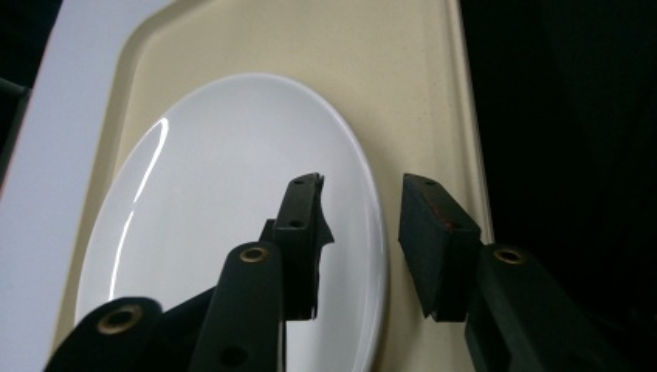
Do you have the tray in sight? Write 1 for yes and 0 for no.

1

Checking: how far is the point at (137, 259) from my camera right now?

about 20.6 cm

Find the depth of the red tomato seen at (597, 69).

The camera can't see the red tomato from here.

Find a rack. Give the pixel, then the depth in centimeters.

There isn't a rack in this view.

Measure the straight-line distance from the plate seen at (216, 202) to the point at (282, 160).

about 4.8 cm

